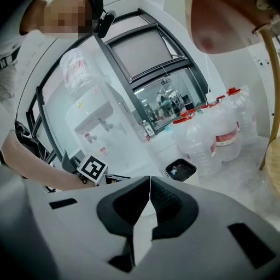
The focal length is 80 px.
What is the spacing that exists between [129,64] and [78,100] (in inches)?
36.80

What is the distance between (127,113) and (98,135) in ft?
0.61

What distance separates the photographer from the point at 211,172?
46.2cm

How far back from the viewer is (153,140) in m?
0.79

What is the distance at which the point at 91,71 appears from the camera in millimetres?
369

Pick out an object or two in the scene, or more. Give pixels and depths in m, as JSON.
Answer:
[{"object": "dark bin", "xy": [180, 171], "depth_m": 0.571}]

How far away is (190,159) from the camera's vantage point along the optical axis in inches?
20.47

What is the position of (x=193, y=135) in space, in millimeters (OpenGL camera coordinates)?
(324, 27, -440)

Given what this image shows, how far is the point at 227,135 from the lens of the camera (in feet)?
1.29

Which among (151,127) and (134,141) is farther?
(151,127)

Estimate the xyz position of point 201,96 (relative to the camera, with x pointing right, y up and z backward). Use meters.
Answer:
(0.873, 0.635, -0.907)

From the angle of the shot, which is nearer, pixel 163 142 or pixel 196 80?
pixel 163 142

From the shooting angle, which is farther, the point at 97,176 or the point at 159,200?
the point at 97,176

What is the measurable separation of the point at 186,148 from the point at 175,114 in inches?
30.52

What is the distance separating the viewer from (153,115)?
107.7cm

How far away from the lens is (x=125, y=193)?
6.5 cm

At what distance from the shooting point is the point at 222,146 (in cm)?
44.1

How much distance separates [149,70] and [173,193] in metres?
1.16
